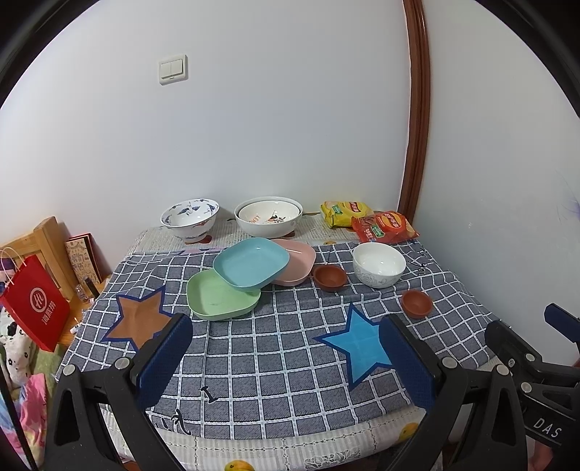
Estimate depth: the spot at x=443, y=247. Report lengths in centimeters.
Approx. 62.9 centimeters.

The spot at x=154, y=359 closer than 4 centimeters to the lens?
No.

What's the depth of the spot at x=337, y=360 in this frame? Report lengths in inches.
Approx. 12.7 inches.

